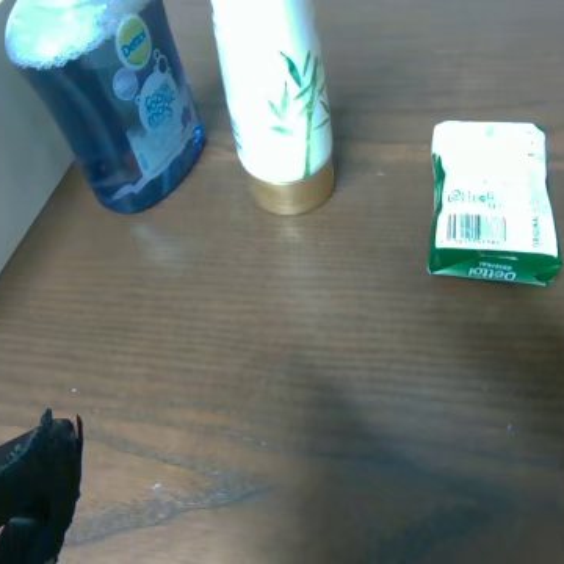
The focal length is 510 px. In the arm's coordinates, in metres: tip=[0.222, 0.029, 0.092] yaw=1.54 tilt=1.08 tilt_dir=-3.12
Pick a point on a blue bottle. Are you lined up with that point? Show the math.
Blue bottle: at (91, 49)
Spot straight below the gripper: (356, 556)
Error right in the picture ≈ -0.103 m
Error up in the picture ≈ 0.178 m
Picture right, in the arm's axes = (cos(yaw), sin(yaw)) = (cos(1.54), sin(1.54)) = (0.031, 1.000)
Picture up, in the arm's axes = (-sin(yaw), cos(yaw)) = (-1.000, 0.031)
Move = error right × picture right + error up × picture up = -0.103 × (0.031, 1.000) + 0.178 × (-1.000, 0.031) = (-0.181, -0.097) m
New position = tip + move = (0.222, 0.029) + (-0.181, -0.097) = (0.041, -0.068) m
Distance to move = √((-0.181)² + (-0.097)²) = 0.205 m
Lined up (within 0.02 m)? 0.205 ≥ 0.02, so no
